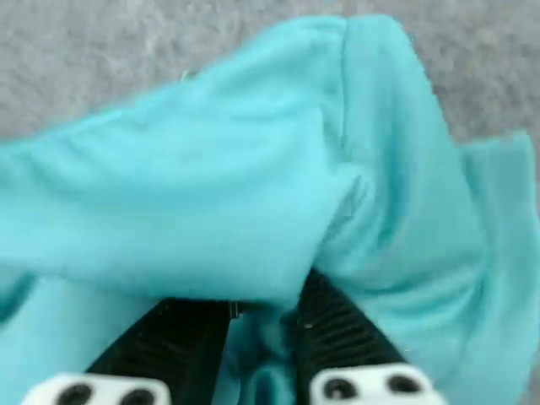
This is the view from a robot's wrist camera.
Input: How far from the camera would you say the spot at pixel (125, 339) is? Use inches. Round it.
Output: Approximately 3 in.
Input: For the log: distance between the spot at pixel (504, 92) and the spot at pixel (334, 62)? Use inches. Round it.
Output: Approximately 2 in.
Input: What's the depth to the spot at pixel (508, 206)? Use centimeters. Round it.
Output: Approximately 11 cm.
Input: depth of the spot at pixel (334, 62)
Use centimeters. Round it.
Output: Approximately 11 cm.
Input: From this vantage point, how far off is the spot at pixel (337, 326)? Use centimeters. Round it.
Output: Approximately 9 cm.
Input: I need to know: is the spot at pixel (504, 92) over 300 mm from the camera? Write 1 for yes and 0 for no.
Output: 0
